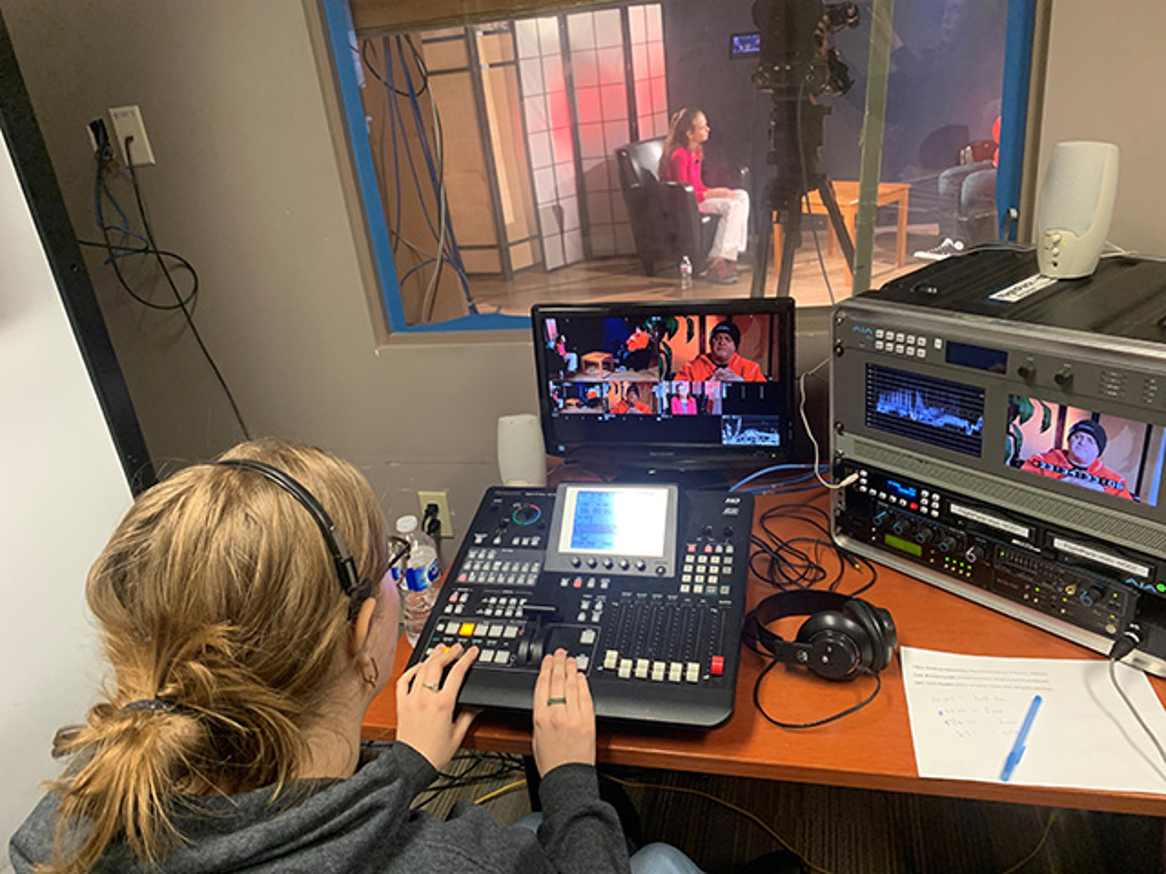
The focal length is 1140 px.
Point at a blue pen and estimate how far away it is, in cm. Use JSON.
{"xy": [1021, 741], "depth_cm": 131.4}
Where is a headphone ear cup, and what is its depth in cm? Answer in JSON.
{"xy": [875, 630], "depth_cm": 140.4}
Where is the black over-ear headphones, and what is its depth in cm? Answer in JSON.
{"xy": [826, 634], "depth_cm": 140.4}
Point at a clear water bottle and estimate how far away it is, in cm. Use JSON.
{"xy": [418, 578], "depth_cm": 178.2}
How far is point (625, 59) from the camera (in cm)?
192.7
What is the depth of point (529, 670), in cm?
142.5
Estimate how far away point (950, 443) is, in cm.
148.4
